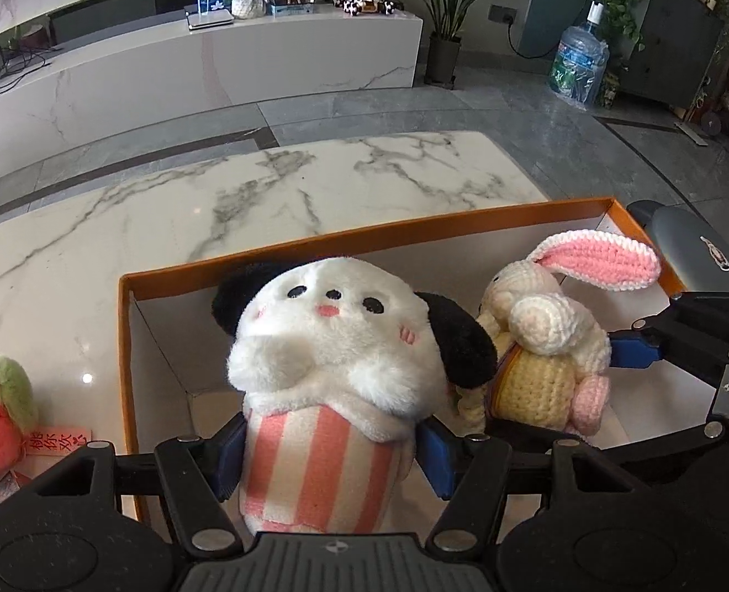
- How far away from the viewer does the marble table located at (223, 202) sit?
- 36.2 centimeters.
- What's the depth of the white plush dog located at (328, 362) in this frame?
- 12.2 centimeters.
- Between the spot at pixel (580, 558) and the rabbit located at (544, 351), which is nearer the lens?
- The spot at pixel (580, 558).
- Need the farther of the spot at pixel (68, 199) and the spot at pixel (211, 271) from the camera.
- The spot at pixel (68, 199).
